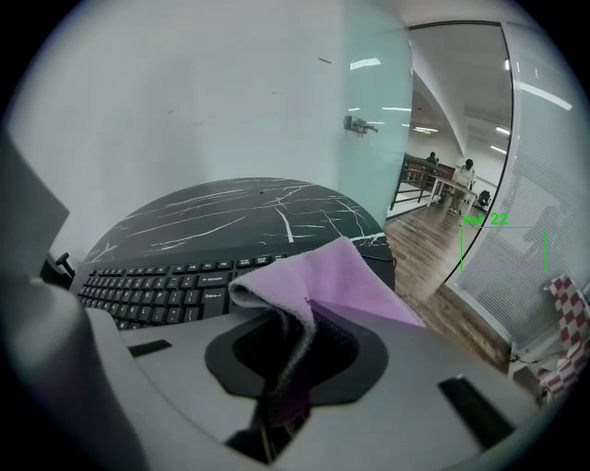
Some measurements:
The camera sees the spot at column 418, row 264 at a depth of 115.1 centimetres.
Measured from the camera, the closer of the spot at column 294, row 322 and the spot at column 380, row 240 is the spot at column 294, row 322.
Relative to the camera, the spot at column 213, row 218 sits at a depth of 28.7 centimetres.
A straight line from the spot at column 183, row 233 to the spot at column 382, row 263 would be 36.2 centimetres long.
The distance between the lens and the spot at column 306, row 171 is 79.6 centimetres.
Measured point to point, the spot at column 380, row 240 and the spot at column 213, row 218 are 35.0 centimetres apart.
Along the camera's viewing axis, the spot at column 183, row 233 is 23.4 centimetres out.
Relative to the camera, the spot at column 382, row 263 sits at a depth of 18.5 centimetres.
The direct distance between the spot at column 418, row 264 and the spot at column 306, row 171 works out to 141.2 centimetres.
